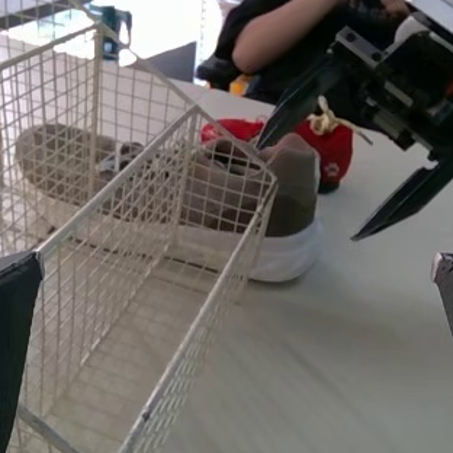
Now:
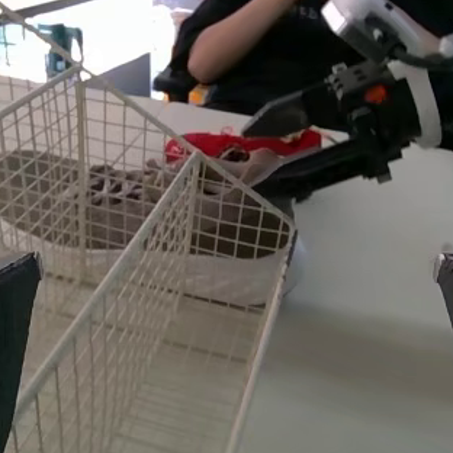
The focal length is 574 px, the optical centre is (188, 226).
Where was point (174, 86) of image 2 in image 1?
[217, 75]
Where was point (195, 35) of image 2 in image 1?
[241, 25]
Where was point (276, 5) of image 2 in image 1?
[324, 2]
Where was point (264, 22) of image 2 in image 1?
[311, 18]
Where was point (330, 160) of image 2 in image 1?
moved
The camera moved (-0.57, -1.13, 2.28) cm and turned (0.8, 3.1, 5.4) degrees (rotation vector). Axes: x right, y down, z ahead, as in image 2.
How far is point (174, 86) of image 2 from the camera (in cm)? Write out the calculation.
Same point in image 1: (217, 75)
Lens distortion: small
Without the rotation = (217, 75) rotated by (-0.8, -3.1, -5.4) degrees = (172, 83)
Shift in y = 83 - 86 = -3 px, too small to triangulate
Depth ~ 122.1 cm
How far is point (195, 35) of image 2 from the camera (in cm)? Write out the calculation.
Same point in image 1: (241, 25)
Lens distortion: small
Without the rotation = (241, 25) rotated by (-0.8, -3.1, -5.4) degrees = (191, 32)
Shift in x = 191 - 195 = -4 px, too small to triangulate
Depth ~ 116.9 cm
